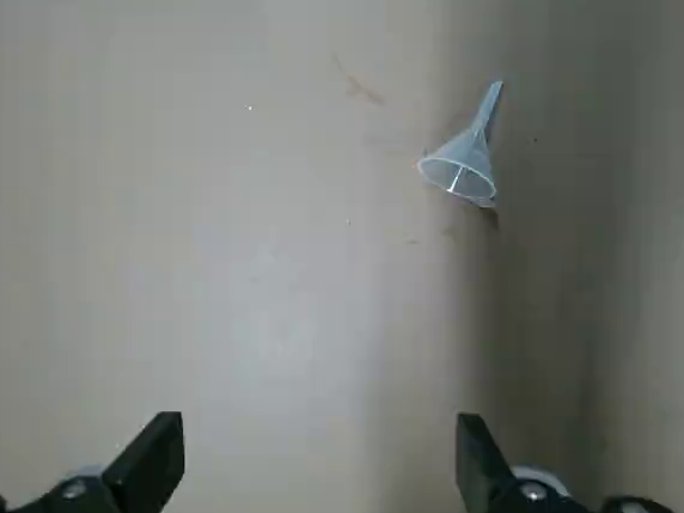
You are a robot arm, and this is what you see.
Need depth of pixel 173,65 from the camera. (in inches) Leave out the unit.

21.8

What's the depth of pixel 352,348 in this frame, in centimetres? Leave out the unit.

59.3

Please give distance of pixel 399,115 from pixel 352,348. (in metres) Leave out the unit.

0.291

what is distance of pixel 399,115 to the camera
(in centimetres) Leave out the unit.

54.0

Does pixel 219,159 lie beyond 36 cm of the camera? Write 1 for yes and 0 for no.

1

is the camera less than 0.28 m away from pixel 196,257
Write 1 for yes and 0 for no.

0

